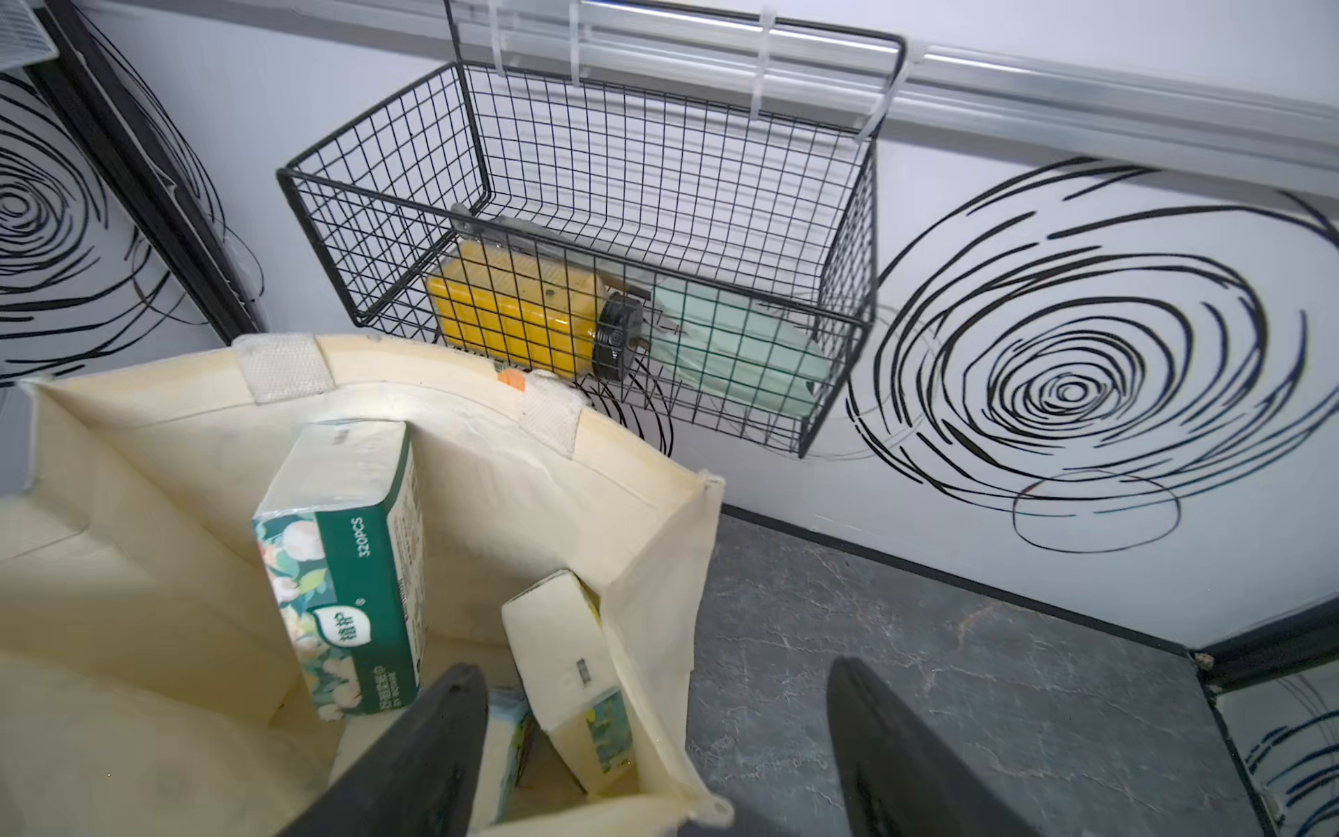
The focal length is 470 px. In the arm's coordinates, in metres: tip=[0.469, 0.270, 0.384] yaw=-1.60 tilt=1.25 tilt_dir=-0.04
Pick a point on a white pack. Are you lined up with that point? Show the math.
White pack: pixel (562, 653)
Spot straight below the gripper: (642, 777)
Offset right in the picture ≈ -0.049 m
Offset up in the picture ≈ 0.083 m
Picture right, in the arm's axes = (cos(yaw), sin(yaw)) = (cos(-1.60), sin(-1.60)) = (-0.029, -1.000)
Picture up, in the arm's axes = (-sin(yaw), cos(yaw)) = (1.000, -0.029)
Move = offset right * picture right + offset up * picture up = -0.049 * (-0.029, -1.000) + 0.083 * (1.000, -0.029) = (0.084, 0.047) m
New position = tip + move = (0.469, 0.270) + (0.084, 0.047) = (0.553, 0.317) m
Length of the move = sqrt(0.084^2 + 0.047^2) = 0.096 m
Lined up (within 0.02 m)? 0.096 >= 0.02, so no
